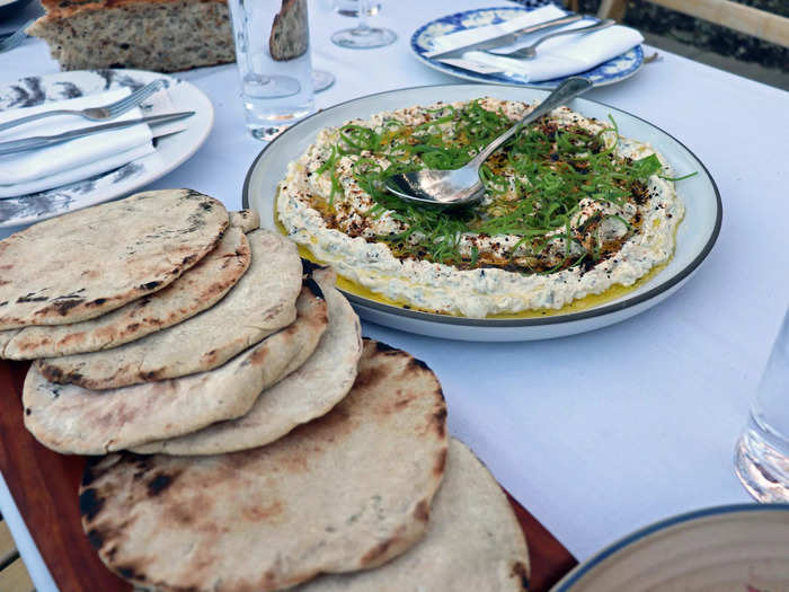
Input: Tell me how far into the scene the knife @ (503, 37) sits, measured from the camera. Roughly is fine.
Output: 84cm
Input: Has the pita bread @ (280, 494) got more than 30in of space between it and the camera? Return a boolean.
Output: false
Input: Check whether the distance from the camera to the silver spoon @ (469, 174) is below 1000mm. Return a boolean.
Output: true
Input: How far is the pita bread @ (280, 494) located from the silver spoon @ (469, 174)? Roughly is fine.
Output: 29cm
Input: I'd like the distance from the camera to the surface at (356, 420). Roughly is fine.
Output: 49cm
